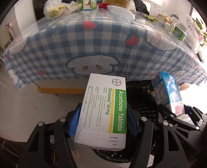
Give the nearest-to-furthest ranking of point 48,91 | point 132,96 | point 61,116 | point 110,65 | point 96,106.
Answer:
point 96,106 < point 110,65 < point 132,96 < point 48,91 < point 61,116

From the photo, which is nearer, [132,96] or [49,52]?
[49,52]

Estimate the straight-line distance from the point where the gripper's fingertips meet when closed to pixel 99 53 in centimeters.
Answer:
9.9

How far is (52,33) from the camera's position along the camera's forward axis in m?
0.10

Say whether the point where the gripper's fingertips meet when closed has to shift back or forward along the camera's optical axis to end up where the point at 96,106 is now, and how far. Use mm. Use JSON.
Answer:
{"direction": "back", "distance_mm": 31}

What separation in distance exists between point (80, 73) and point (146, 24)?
0.21 meters

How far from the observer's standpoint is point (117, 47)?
137 millimetres

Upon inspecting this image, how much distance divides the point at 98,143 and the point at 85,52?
0.15 meters

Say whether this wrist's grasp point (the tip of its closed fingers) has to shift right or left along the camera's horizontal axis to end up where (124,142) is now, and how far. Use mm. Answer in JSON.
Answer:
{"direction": "right", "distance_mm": 25}

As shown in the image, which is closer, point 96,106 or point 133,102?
point 96,106

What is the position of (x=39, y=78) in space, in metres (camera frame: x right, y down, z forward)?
(-0.214, -0.021, 0.210)

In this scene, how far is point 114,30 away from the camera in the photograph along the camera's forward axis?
0.11 meters

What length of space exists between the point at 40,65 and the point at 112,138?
22.6 cm

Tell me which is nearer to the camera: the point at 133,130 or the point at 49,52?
the point at 133,130

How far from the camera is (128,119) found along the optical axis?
0.09 meters

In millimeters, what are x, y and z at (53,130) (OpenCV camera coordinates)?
(-51, 46, 60)

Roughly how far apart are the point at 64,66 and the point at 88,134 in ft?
0.53

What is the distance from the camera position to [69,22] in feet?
0.31

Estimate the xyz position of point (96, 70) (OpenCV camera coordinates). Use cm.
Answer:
(-1.5, -3.6, 20.0)

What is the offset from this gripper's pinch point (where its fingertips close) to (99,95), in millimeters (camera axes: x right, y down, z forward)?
(-5, -20, -21)

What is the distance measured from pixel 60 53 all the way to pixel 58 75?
84 mm

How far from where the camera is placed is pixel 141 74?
8.26 inches

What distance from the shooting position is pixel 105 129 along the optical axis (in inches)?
3.22

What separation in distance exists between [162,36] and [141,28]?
0.185 feet

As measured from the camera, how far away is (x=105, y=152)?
0.18 m

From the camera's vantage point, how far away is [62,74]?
204 millimetres

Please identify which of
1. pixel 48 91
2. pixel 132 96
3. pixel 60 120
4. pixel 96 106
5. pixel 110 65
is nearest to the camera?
pixel 60 120
